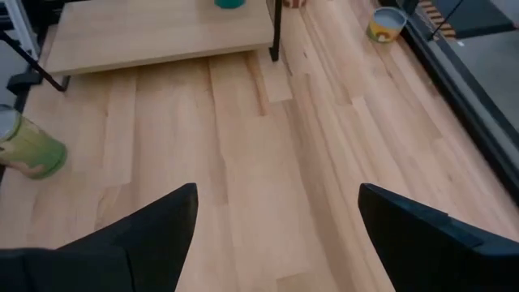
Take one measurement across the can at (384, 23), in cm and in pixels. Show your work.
True size: about 6.1 cm
Edge pixels: (371, 17), (400, 31)
Size in the image = sqrt((400 - 371)^2 + (31 - 17)^2) = 32 px
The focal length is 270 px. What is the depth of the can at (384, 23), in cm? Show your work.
Distance from the camera = focal length * true size / size in the image = 270 * 6.1 / 32 = 51.5 cm
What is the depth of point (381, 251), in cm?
9.3
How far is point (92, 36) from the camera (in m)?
0.478
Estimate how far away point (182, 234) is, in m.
0.089
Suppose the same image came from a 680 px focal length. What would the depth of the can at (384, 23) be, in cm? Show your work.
Distance from the camera = focal length * true size / size in the image = 680 * 6.1 / 32 = 129.6 cm
